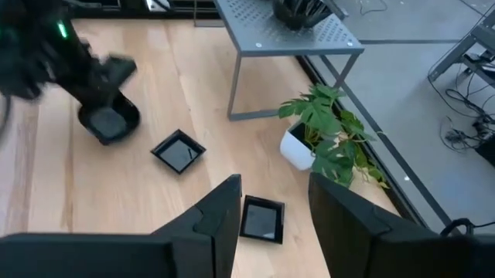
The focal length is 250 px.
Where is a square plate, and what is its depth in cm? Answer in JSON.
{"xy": [262, 218], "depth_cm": 37.0}
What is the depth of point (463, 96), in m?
2.274
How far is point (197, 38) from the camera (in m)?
0.607
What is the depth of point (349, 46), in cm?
42.5
